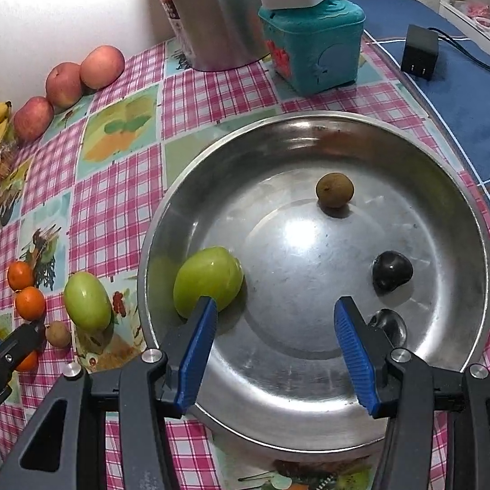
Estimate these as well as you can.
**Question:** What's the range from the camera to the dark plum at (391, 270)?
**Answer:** It's roughly 15.6 centimeters from the lens.

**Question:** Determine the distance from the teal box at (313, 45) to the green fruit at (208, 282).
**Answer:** Best guess: 19.6 centimeters.

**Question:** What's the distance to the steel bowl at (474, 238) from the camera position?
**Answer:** Roughly 14.6 centimeters.

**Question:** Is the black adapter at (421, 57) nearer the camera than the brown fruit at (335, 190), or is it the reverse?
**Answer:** Looks like the brown fruit.

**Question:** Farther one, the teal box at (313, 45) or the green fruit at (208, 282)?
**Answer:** The more distant is the teal box.

